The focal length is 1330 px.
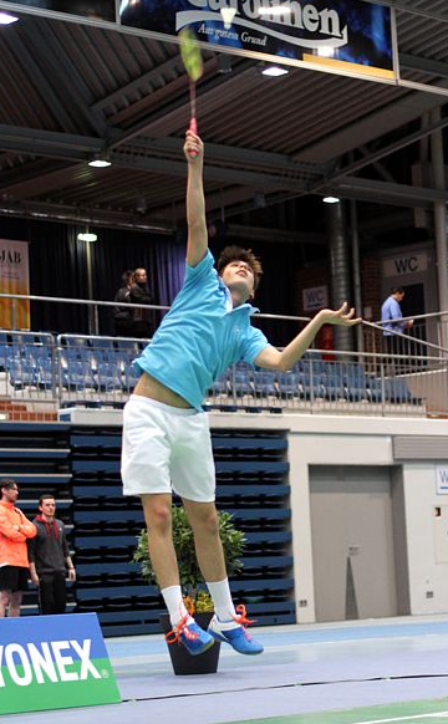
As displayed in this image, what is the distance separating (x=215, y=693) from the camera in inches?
322

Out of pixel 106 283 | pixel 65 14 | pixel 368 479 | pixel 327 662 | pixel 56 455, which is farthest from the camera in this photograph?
pixel 106 283

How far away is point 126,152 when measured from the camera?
2476 cm

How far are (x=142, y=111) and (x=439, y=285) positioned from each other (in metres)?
8.91

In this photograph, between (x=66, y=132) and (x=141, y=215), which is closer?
(x=66, y=132)

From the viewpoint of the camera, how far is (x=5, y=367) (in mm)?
18512

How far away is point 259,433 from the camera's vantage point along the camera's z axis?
2123 cm

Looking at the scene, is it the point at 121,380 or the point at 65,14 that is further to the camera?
the point at 121,380

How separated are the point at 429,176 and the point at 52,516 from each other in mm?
15957

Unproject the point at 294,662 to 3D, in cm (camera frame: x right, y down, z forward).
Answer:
(59, 251, 1106)

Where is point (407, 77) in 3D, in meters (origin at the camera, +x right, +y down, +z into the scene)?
(3.30, -5.11, 23.89)

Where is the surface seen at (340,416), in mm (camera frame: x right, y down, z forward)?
(1943, 904, 22147)

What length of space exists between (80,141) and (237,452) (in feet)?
22.1

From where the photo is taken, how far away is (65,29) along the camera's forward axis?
22.1 m

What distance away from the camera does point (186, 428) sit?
6.87 meters

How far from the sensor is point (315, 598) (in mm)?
21697

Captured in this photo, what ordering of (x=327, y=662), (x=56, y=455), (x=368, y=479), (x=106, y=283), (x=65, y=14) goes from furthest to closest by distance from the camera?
(x=106, y=283)
(x=368, y=479)
(x=56, y=455)
(x=65, y=14)
(x=327, y=662)

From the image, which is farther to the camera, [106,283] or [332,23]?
[106,283]

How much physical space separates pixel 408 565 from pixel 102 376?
689 cm

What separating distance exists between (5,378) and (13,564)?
3192 mm

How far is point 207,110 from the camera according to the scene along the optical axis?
2393 cm

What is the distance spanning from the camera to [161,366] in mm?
6881

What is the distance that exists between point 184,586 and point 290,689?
379 cm
